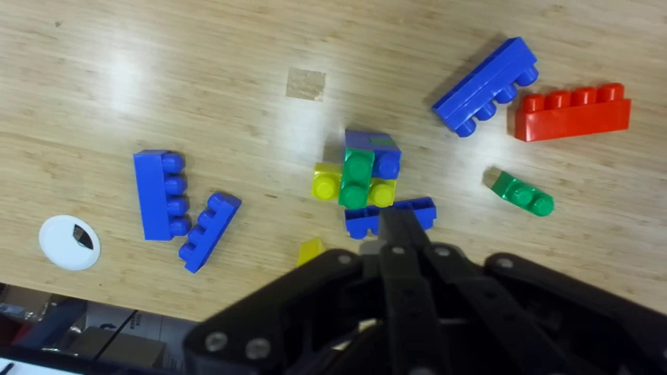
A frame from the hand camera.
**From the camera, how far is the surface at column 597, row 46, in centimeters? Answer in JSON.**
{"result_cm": 47.8}

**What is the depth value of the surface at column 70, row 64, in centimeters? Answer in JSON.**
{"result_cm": 50.7}

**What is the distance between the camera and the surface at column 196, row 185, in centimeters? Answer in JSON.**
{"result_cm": 55.3}

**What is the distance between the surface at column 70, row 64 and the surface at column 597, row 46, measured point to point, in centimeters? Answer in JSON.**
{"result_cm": 67.9}

